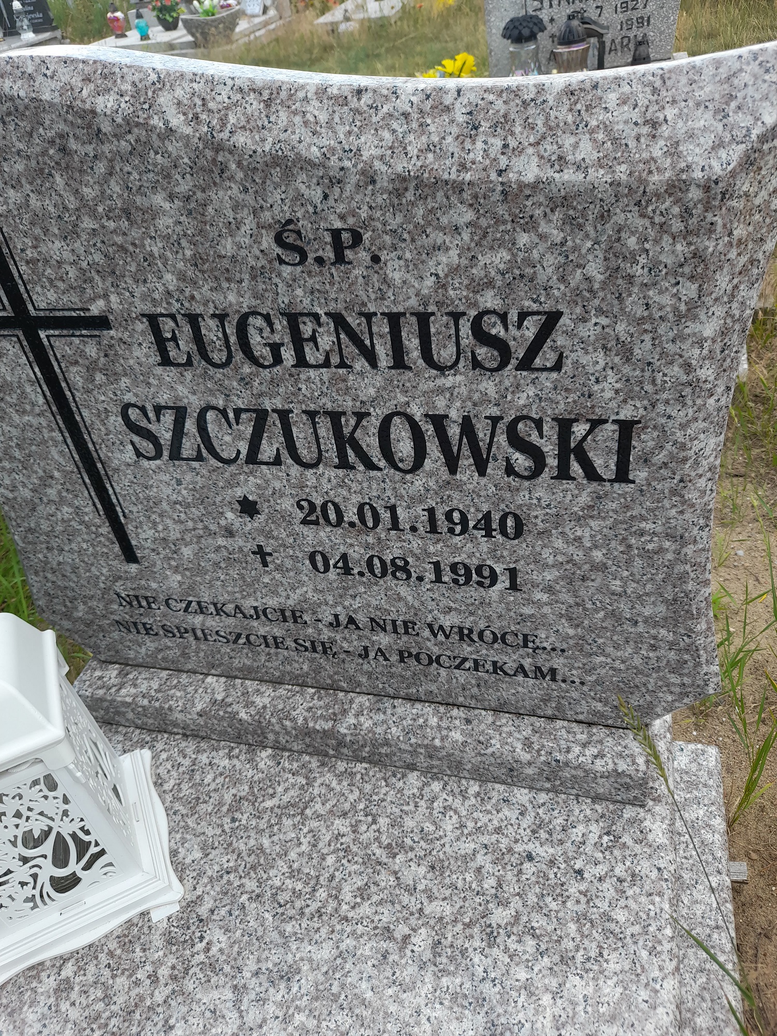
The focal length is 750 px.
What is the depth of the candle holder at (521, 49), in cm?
253.0
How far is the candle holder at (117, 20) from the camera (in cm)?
501.3
